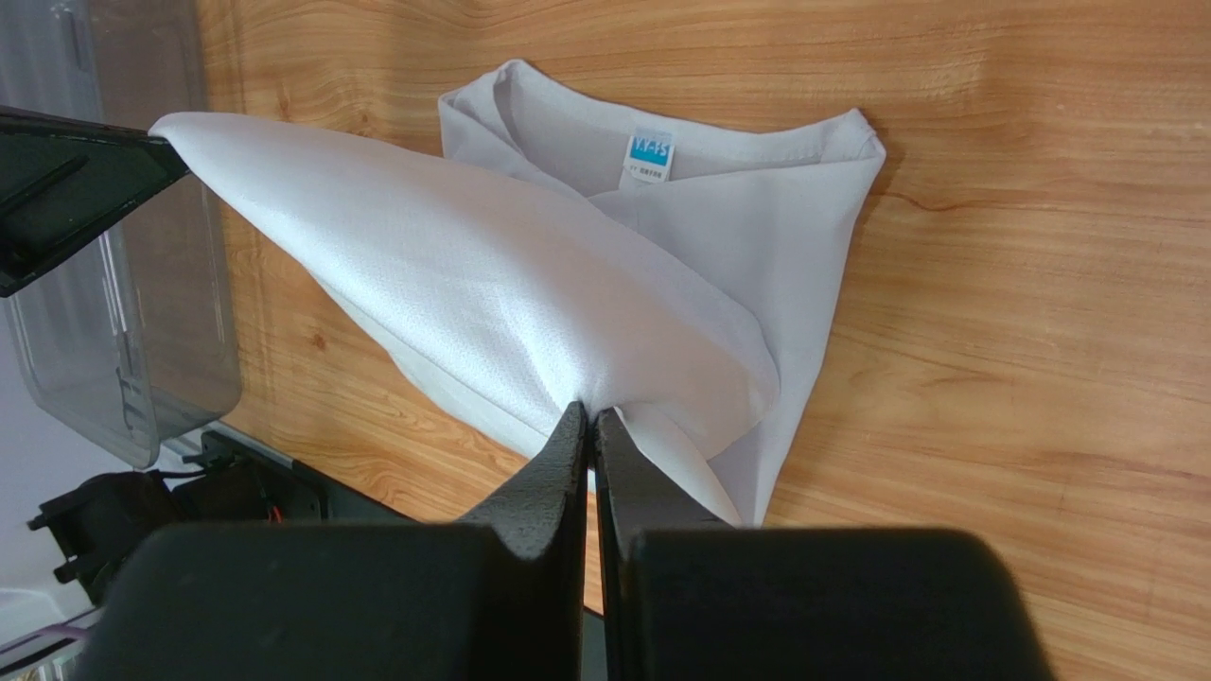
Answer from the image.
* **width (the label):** 0.02 m
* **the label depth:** 0.29 m
